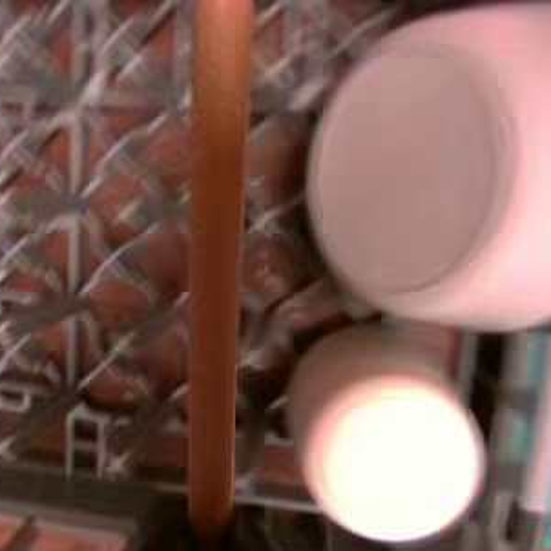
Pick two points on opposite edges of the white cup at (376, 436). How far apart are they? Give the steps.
True size ≈ 5.7 cm
Opposite edges: (299, 460), (467, 409)
Size in pixels = √((467 - 299)² + (460 - 409)²) = 176 px
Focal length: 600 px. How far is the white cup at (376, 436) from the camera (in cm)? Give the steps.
Depth = focal length · true size / size in pixels = 600 · 5.7 / 176 = 19.4 cm
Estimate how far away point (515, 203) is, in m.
0.166
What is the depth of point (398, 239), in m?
0.201
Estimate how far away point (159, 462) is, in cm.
33.7
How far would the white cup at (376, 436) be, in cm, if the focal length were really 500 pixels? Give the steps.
Depth = focal length · true size / size in pixels = 500 · 5.7 / 176 = 16.2 cm
